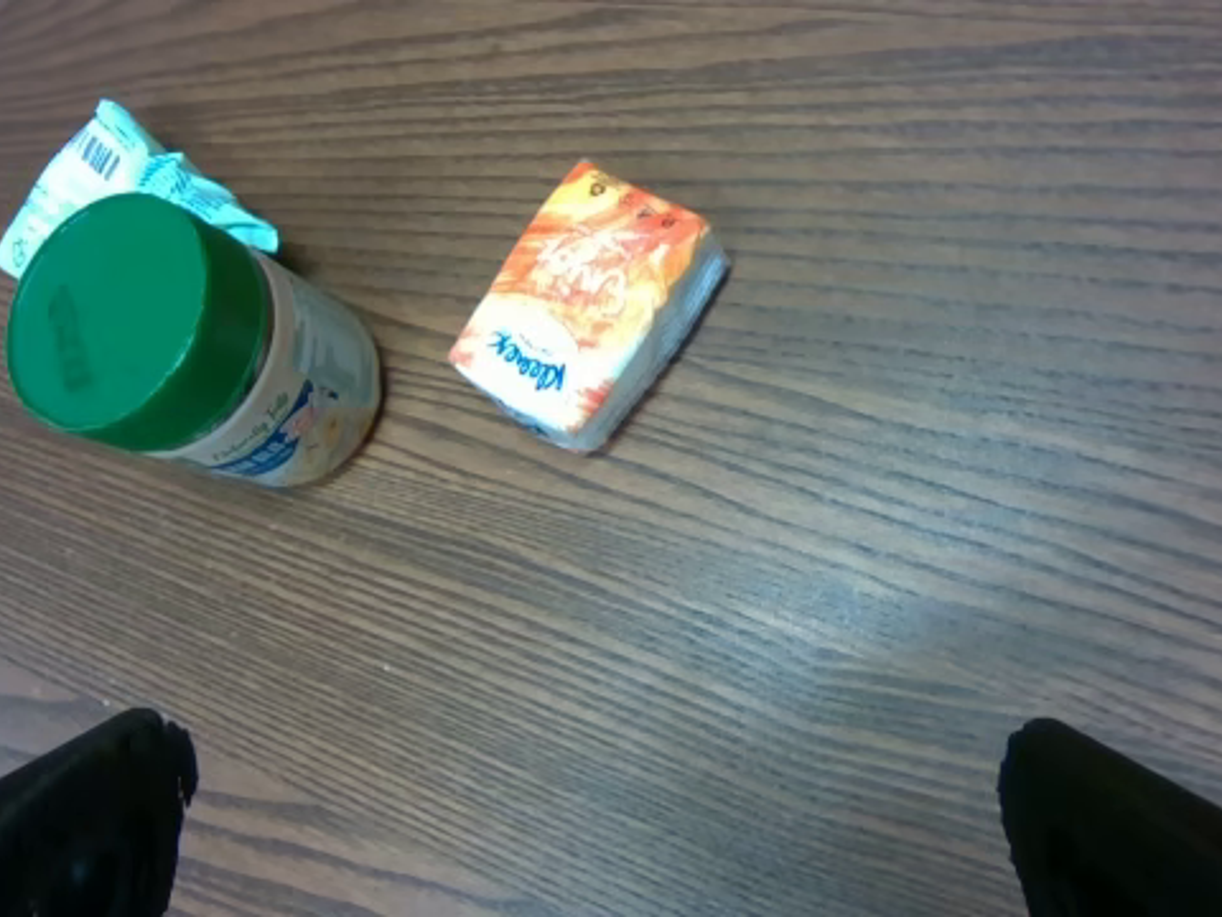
Can I get the width of the orange pack, in cm?
=> Roughly 5.7 cm.
Seen from the camera, which is farther off, the orange pack or the jar?
=> That would be the orange pack.
